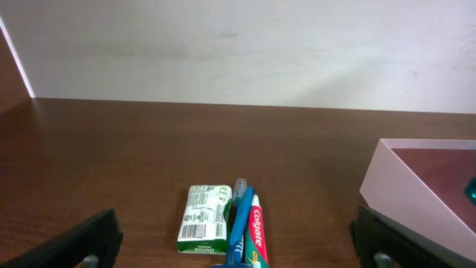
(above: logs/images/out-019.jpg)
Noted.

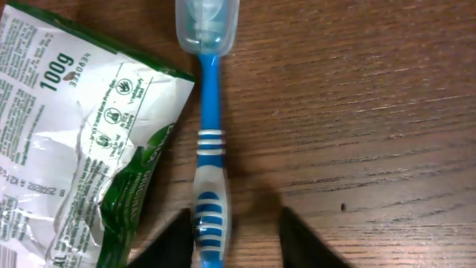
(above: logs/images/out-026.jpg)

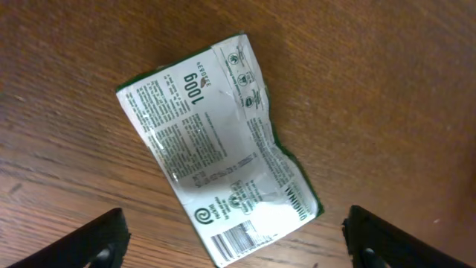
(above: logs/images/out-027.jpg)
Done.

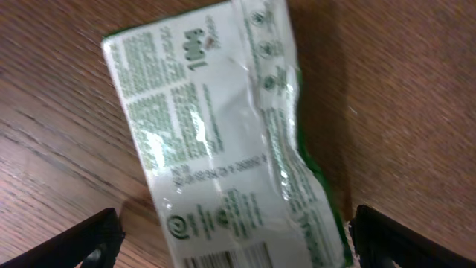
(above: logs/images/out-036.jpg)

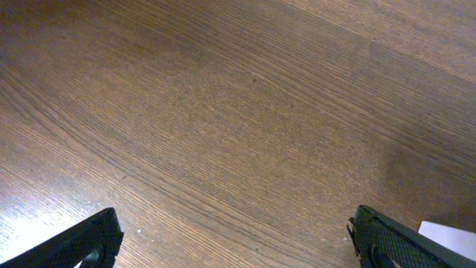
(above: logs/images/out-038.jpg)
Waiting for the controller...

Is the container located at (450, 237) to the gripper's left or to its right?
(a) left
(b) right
(b) right

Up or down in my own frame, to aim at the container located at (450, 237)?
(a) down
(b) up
(a) down

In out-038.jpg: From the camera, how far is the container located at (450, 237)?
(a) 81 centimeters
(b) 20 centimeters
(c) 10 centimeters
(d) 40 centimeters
(b) 20 centimeters

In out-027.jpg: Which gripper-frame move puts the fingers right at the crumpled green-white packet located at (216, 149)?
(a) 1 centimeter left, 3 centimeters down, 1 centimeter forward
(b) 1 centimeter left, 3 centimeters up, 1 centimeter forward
(b) 1 centimeter left, 3 centimeters up, 1 centimeter forward

